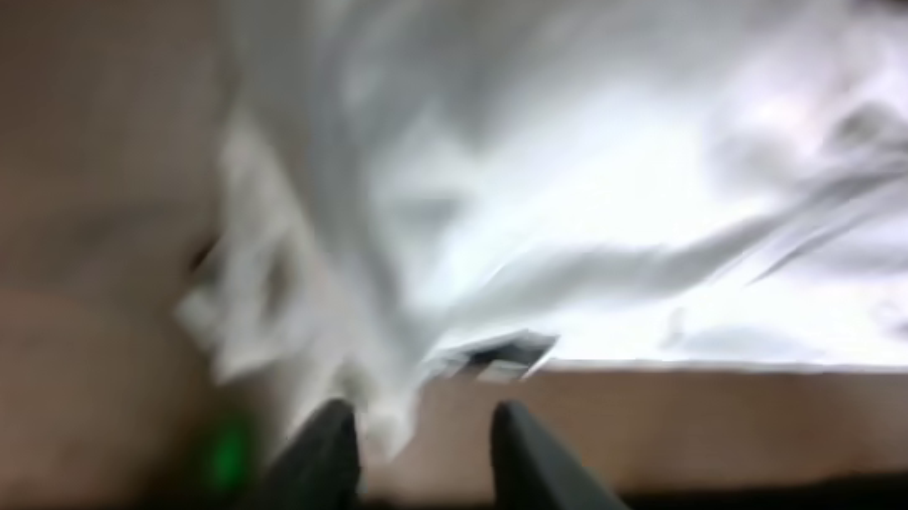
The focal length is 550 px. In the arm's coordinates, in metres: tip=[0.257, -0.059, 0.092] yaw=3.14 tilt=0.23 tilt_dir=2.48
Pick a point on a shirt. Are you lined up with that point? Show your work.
Shirt: at (557, 149)
Where the gripper would land: (367, 162)
Gap right in the picture ≈ 0.065 m
Gap up in the picture ≈ 0.000 m
Picture right, in the arm's axes = (cos(yaw), sin(yaw)) = (cos(3.14), sin(3.14)) = (-1.000, 0.002)
Picture up, in the arm's axes = (-sin(yaw), cos(yaw)) = (-0.002, -1.000)
Move = gap right · picture right + gap up · picture up = 0.065 · (-1.000, 0.002) + 0.000 · (-0.002, -1.000) = (-0.065, 0.000) m
New position = tip + move = (0.257, -0.059) + (-0.065, 0.000) = (0.192, -0.059) m
Distance to move = √((-0.065)² + 0.000²) = 0.065 m
Lined up (within 0.02 m)? 0.065 ≥ 0.02, so no
